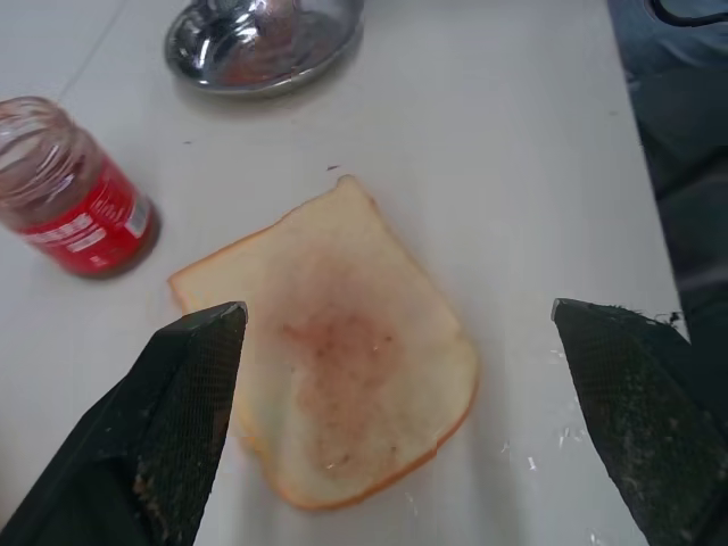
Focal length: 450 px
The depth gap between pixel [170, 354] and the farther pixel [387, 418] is 10.0 centimeters.
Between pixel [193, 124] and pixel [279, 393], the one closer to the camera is pixel [279, 393].
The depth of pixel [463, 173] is 23.8 centimeters.
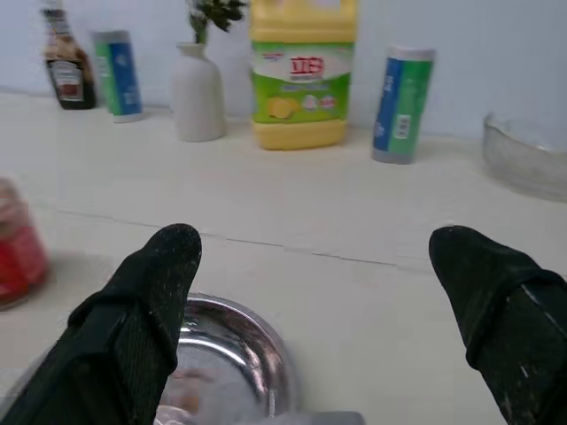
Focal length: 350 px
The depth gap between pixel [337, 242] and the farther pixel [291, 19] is 10.1 centimeters.
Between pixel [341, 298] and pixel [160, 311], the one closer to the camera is pixel [160, 311].
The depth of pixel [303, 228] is 34.2 centimeters.
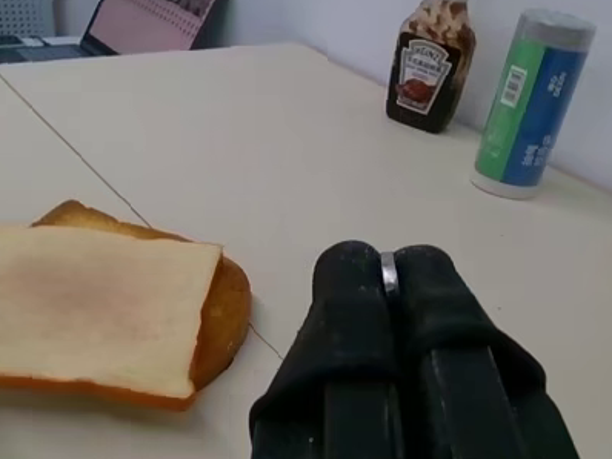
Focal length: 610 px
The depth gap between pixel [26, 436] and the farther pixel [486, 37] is 36.6 centimeters.
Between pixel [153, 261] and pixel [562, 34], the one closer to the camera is pixel [153, 261].
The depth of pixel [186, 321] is 27.7 centimeters.
